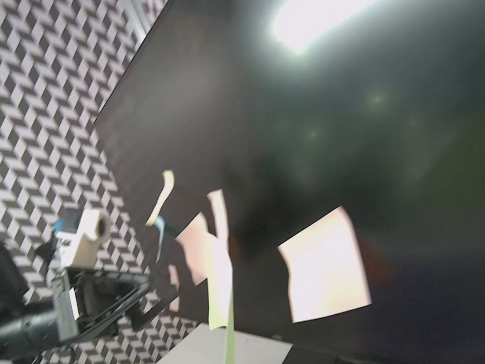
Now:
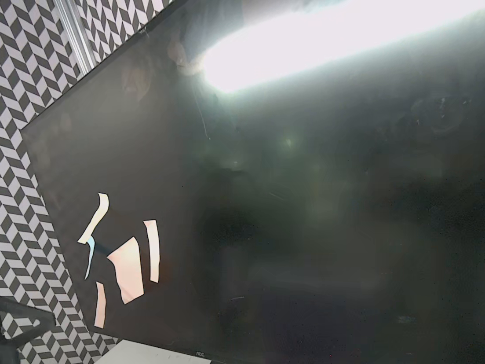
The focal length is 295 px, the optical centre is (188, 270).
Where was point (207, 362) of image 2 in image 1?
[287, 347]
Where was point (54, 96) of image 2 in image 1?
[115, 69]
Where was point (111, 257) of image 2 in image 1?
[179, 238]
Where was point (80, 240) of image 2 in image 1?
[148, 222]
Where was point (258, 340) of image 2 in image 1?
[356, 324]
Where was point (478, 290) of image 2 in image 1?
out of view
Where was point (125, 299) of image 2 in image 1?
[196, 281]
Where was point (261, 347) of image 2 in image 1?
[359, 333]
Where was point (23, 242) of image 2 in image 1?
hidden
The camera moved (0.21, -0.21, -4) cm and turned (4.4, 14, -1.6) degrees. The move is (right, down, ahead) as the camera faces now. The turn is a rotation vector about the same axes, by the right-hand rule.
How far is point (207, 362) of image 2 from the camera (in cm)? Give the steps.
Same point in image 1: (287, 347)
Lens distortion: small, but non-square pixels can throw off triangulation
Estimated depth: about 62.7 cm
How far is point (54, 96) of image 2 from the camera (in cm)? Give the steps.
Same point in image 1: (115, 69)
Lens distortion: small, but non-square pixels can throw off triangulation
Estimated depth: about 65.1 cm
